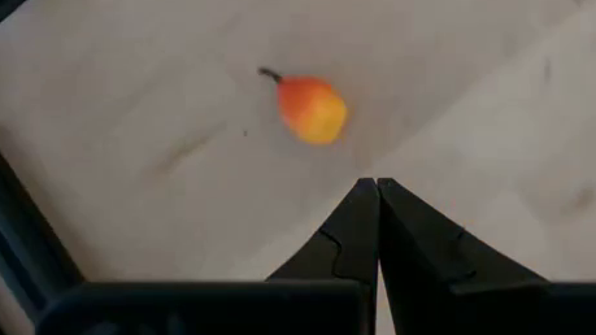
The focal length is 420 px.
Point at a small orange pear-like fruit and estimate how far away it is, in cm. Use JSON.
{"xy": [312, 108], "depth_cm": 18.7}
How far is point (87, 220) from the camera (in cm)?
21.9
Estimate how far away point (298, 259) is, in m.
0.064
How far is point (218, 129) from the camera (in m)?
0.215
